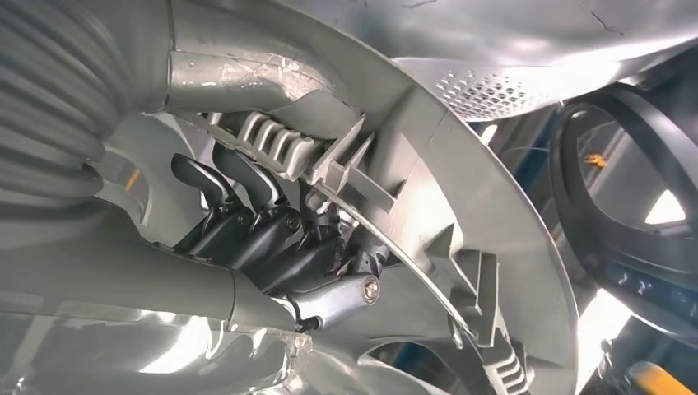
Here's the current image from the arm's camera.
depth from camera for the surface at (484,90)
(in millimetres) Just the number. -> 210
